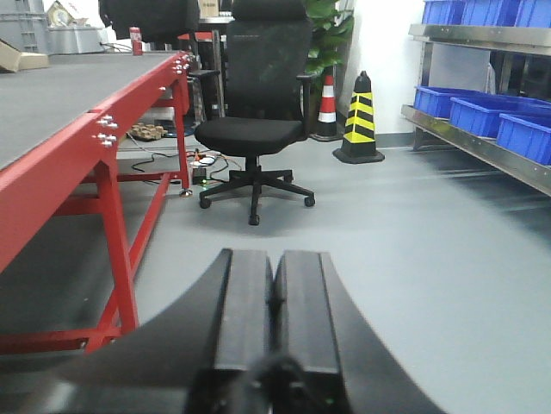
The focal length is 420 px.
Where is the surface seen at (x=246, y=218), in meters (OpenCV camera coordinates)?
(-0.092, 0.162, 2.178)

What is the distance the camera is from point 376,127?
10.386 feet

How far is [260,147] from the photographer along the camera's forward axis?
194.4 centimetres

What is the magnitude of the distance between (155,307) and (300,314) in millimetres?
1551

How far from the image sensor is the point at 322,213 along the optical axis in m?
2.217

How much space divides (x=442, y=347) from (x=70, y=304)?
1.284 meters

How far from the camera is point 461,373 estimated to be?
4.007 ft

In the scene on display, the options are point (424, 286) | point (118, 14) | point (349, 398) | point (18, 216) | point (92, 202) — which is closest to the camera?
point (349, 398)

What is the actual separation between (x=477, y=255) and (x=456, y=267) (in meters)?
0.156

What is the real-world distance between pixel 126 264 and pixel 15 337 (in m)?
0.438

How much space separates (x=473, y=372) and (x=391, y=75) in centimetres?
226.2

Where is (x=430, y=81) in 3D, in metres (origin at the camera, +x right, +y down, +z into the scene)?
(1.175, -0.749, 3.036)

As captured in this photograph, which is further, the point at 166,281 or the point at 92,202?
the point at 166,281

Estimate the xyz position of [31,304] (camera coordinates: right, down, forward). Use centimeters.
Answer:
(-85.4, 42.9, 155.9)

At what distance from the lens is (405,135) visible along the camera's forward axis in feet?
10.450

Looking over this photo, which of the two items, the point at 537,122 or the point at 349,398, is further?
the point at 537,122

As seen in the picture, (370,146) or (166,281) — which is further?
(370,146)

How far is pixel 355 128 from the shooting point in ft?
9.625

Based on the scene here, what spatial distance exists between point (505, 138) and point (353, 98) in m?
1.128

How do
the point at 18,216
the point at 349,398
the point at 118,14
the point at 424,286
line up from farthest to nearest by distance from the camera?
the point at 118,14, the point at 424,286, the point at 18,216, the point at 349,398

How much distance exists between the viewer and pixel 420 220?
2.132 metres

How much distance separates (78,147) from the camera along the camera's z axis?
0.791 meters

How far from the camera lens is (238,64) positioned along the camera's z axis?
7.748ft
